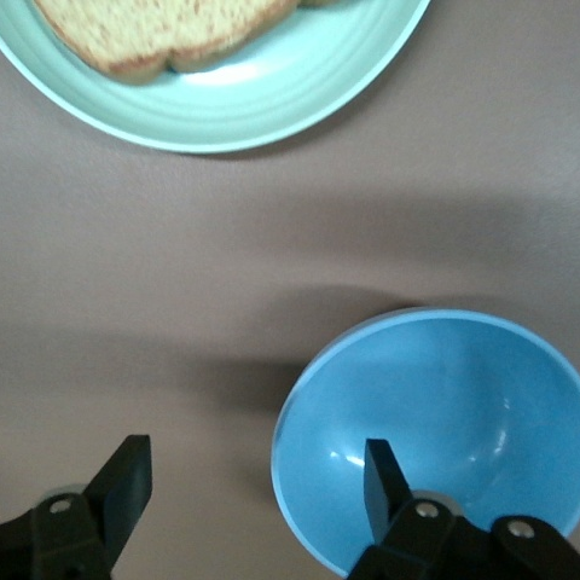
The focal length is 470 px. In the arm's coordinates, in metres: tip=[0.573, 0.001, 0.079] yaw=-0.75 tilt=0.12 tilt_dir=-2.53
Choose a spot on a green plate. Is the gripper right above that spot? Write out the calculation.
Green plate: pixel (259, 121)
Where the gripper would land: (270, 381)
Offset right in the image ≈ 0.000 m
Offset up in the image ≈ 0.127 m
Image right, in the arm's axes = (cos(yaw), sin(yaw)) = (cos(-0.75), sin(-0.75)) = (0.732, -0.682)
Image up, in the arm's axes = (-sin(yaw), cos(yaw)) = (0.682, 0.732)
Move = offset right × image right + offset up × image up = 0.000 × (0.732, -0.682) + 0.127 × (0.682, 0.732) = (0.087, 0.093) m
New position = tip + move = (0.573, 0.001) + (0.087, 0.093) = (0.660, 0.094) m
Distance to move = √(0.087² + 0.093²) = 0.127 m
Lined up (within 0.02 m)? 0.127 ≥ 0.02, so no
